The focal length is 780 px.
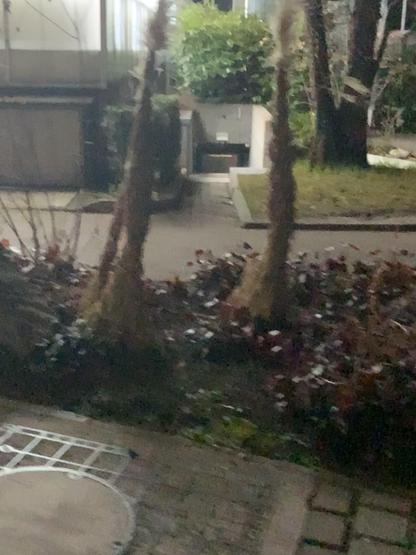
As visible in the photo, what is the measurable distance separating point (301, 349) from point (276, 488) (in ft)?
2.88

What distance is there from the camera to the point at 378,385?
10.8 ft

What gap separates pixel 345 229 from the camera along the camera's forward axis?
4.92 metres

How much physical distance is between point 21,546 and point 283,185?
235 cm

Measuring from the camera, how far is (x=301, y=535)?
8.47ft

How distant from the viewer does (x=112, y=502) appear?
2.66 m

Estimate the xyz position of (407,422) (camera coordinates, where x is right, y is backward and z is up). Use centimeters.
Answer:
(80, -319, -58)

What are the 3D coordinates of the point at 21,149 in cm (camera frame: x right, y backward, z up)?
(-111, -452, 76)

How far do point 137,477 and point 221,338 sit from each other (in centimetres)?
131

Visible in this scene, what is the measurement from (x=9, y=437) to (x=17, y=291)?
0.96 m

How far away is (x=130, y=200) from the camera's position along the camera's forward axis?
11.8 feet

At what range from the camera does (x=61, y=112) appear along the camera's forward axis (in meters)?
4.59

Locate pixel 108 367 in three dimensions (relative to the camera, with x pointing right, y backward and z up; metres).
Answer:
(-0.47, -3.68, -0.43)

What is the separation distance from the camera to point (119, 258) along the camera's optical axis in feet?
12.1

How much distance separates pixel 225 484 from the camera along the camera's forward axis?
2.85m

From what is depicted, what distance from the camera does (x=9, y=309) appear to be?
12.2 feet
